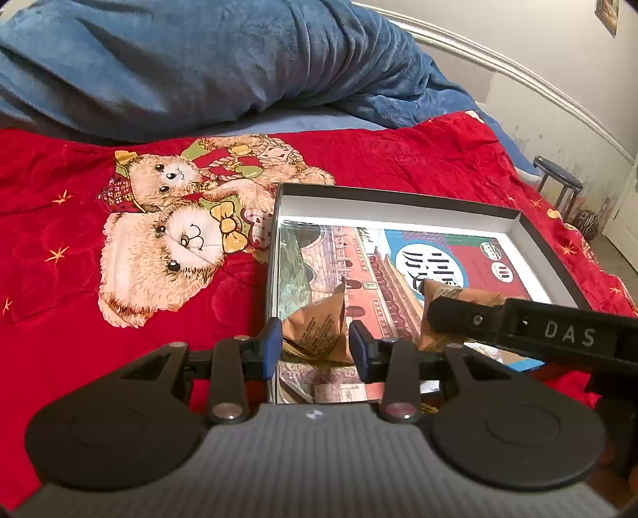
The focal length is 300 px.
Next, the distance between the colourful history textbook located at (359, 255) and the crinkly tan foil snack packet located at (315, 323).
113 millimeters
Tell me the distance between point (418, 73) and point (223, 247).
696 millimeters
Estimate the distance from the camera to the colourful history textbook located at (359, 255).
270 millimeters
